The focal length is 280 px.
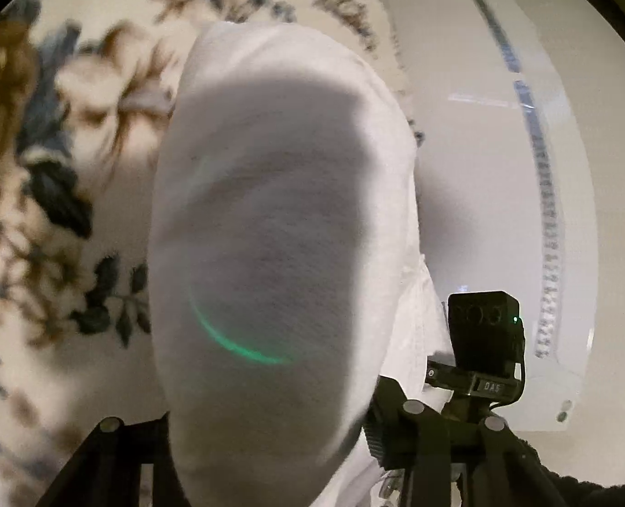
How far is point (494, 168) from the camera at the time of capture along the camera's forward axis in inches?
23.39

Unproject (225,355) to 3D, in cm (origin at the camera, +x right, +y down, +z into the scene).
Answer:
(-2.3, 2.7, 6.9)

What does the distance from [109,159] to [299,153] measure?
135 millimetres

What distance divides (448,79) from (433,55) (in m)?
0.10

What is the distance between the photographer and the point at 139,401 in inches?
5.59

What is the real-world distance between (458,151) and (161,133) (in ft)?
2.37

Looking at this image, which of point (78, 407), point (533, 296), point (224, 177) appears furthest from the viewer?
point (533, 296)

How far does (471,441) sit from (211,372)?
83 millimetres

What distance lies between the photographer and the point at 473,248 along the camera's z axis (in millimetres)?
650

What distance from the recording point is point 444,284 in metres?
0.70

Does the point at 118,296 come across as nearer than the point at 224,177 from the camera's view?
No

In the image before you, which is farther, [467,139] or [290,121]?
[467,139]

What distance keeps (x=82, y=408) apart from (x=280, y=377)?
15.4cm

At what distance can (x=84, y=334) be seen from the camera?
0.391 feet

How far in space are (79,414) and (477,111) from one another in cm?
91.1

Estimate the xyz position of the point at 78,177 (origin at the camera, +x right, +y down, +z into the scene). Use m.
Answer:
(-0.134, -0.048, 0.116)

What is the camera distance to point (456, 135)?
0.64 meters

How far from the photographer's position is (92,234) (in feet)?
0.41

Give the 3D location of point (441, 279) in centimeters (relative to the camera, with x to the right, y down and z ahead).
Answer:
(35.2, 6.6, 70.2)

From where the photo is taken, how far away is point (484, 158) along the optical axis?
1.991 ft

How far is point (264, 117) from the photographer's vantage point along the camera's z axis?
3.02 inches

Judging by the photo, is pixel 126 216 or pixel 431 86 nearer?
pixel 126 216

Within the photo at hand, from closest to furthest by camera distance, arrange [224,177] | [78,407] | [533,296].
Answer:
[224,177]
[78,407]
[533,296]
